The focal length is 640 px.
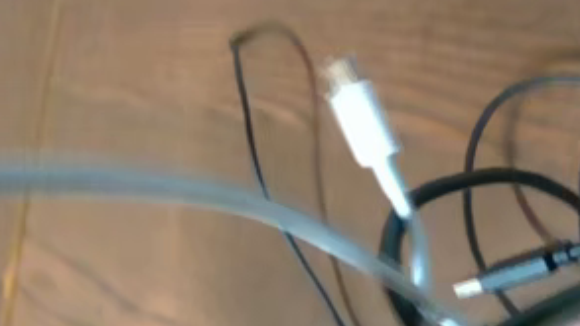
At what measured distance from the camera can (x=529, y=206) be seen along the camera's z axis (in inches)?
12.91

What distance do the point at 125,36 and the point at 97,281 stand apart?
10.25 inches

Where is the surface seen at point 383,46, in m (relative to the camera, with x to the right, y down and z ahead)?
(0.063, -0.077, 0.422)

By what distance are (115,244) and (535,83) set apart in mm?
476

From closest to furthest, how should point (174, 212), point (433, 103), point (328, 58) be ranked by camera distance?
point (433, 103) < point (328, 58) < point (174, 212)

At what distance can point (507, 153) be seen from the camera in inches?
13.47

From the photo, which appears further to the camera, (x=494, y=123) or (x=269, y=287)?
(x=269, y=287)

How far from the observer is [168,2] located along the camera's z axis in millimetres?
647

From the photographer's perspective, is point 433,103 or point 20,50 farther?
point 20,50

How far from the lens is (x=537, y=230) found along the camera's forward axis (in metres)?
0.323

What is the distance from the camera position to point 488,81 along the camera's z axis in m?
0.357

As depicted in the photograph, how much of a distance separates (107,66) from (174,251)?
255 millimetres

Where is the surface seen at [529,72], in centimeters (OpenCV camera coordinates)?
(13.1, -5.0, 33.7)

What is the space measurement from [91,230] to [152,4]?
24.9cm

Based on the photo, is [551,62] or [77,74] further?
[77,74]

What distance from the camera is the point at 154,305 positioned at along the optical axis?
60.5 cm

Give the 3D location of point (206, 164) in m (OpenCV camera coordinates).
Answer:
(-0.070, 0.002, 0.567)

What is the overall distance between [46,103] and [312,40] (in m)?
0.499

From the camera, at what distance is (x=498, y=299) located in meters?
0.337

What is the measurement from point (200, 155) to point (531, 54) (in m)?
0.320

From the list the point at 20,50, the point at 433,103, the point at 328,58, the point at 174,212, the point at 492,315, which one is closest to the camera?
the point at 492,315

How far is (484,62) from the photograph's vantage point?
36.0 centimetres

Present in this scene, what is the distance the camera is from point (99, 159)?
722 mm
